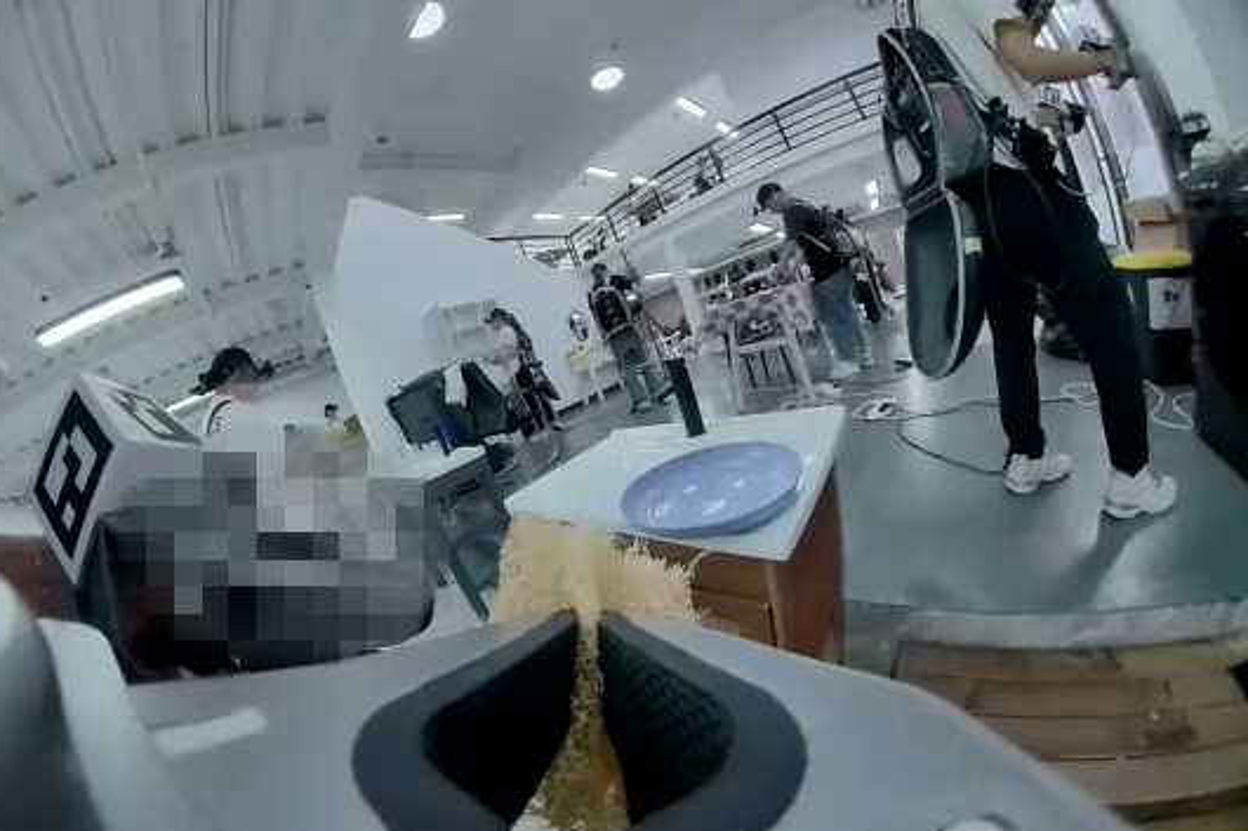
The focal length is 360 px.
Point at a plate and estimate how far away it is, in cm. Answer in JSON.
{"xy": [712, 486], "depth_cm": 49.1}
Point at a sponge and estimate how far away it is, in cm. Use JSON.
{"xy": [582, 556], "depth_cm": 11.3}
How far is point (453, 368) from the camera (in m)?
2.440
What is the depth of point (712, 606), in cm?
44.0
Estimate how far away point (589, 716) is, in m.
0.095
